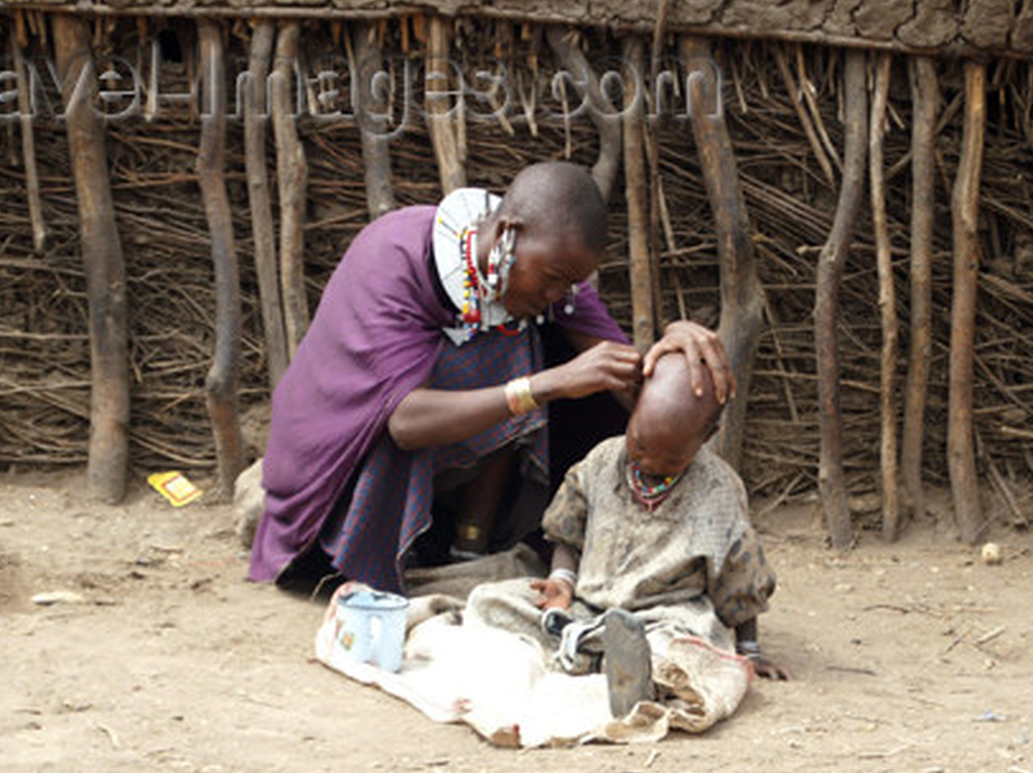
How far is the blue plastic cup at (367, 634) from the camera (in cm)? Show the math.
Edges: (372, 589), (372, 667)
Physical size ≈ 20.4 cm
Apparent size = 667 - 589 = 78 px
Focal length ≈ 1790 px
Depth = focal length * physical size / apparent size = 1790 * 20.4 / 78 = 468.2 cm
